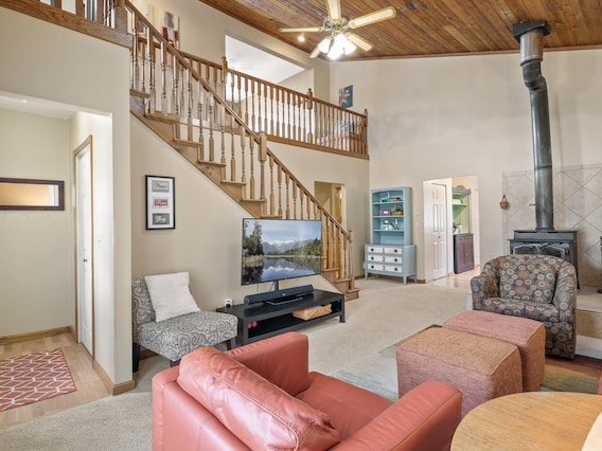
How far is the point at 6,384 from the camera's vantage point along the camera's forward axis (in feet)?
8.72

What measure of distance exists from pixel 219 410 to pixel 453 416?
86 cm

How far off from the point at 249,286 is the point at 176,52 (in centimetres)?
273

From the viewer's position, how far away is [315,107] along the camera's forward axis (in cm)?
651

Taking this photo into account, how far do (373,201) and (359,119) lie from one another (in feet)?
6.08

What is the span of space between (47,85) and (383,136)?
627 cm

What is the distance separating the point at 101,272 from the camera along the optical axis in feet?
9.10

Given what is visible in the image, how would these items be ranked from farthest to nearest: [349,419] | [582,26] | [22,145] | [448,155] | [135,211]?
[448,155] → [582,26] → [22,145] → [135,211] → [349,419]

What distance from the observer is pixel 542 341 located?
101 inches

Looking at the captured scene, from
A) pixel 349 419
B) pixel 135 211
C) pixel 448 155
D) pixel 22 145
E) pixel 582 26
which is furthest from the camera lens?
pixel 448 155

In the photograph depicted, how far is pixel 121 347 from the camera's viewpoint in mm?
2563

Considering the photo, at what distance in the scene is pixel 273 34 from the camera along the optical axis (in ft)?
23.0

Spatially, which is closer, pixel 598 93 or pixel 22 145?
pixel 22 145

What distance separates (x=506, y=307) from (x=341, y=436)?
266 centimetres

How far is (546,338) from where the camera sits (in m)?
3.14

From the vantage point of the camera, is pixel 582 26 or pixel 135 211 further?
pixel 582 26

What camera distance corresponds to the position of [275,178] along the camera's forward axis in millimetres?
5391

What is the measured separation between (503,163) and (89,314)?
6.36 meters

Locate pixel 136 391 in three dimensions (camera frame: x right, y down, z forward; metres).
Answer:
(-1.29, 1.29, 2.57)

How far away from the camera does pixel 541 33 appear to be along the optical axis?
4.60m

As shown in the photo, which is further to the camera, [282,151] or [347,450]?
[282,151]

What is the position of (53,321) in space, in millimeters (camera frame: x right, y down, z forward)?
(-2911, 1126, 3847)

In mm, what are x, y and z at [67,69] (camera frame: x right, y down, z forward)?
(-1645, -1100, 2305)
